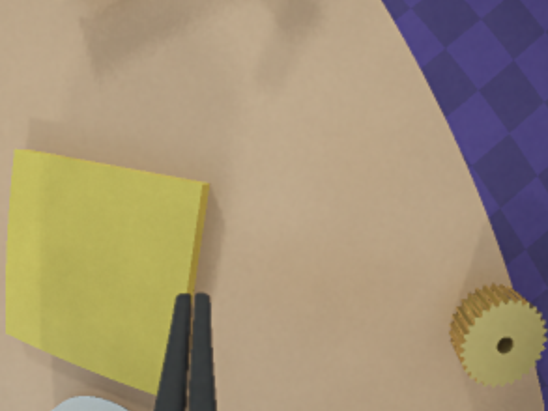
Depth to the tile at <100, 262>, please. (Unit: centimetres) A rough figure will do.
18cm.

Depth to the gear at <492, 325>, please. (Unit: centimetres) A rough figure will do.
14cm.

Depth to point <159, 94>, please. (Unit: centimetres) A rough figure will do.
17cm.

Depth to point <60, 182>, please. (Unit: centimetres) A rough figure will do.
18cm.

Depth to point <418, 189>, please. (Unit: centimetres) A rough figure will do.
16cm.

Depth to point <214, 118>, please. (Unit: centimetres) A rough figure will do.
17cm.

